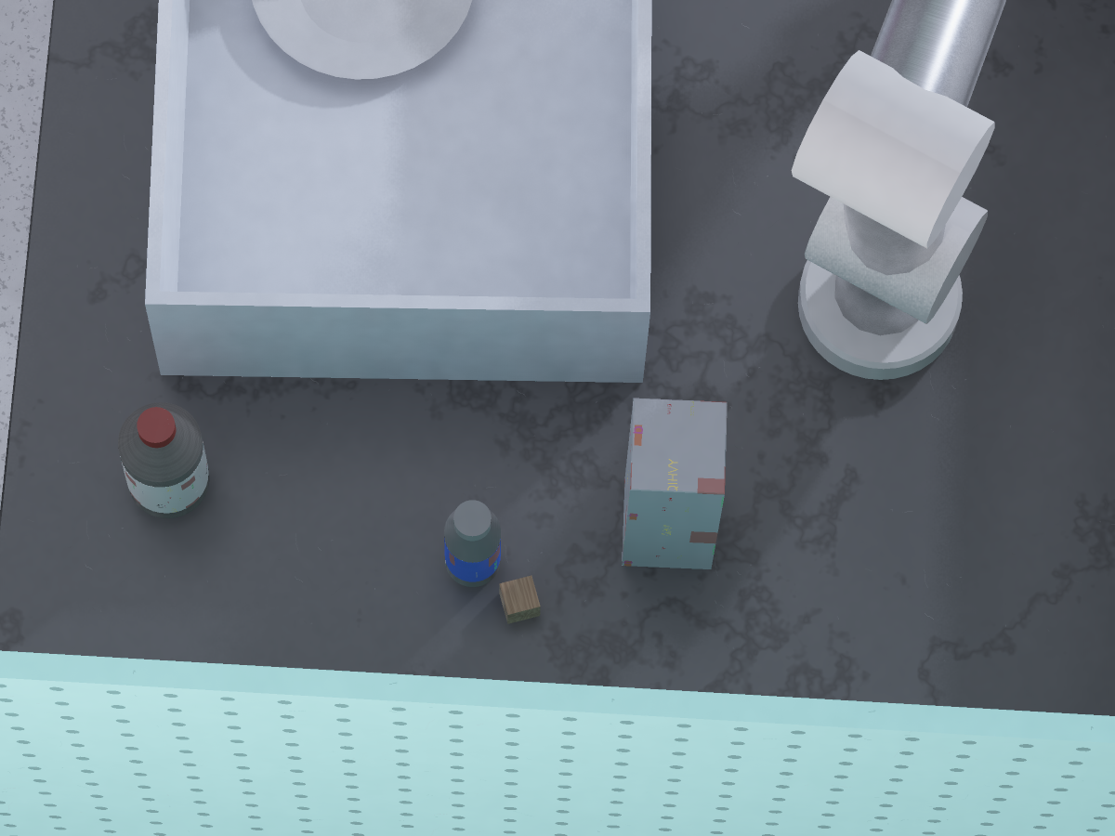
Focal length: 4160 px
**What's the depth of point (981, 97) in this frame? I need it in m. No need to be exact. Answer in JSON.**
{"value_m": 3.5}

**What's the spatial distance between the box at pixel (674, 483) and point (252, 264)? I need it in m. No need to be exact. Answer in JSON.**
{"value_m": 0.5}

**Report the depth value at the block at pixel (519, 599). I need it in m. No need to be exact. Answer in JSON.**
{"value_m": 3.4}

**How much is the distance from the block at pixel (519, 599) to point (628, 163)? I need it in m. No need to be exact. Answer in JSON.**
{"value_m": 0.4}

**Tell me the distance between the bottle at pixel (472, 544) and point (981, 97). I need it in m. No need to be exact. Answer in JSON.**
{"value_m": 0.6}

